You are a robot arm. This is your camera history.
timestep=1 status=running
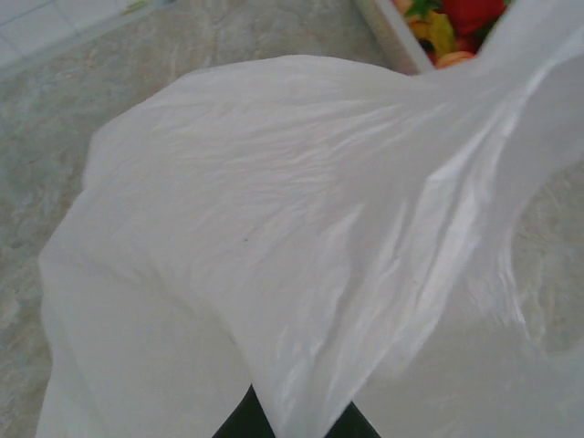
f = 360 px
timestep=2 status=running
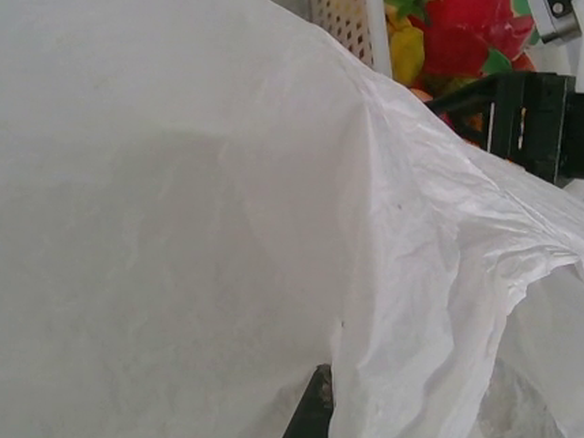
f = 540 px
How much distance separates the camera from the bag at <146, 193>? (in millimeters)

281 millimeters

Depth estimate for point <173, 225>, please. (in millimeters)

286 millimeters

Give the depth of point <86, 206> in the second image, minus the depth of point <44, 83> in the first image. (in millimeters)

-185 millimeters

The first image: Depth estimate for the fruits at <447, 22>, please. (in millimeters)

349 millimeters

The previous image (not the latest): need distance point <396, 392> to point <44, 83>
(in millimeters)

548 millimeters

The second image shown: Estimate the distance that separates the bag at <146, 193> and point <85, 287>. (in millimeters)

56 millimeters

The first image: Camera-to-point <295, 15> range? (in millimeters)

482 millimeters

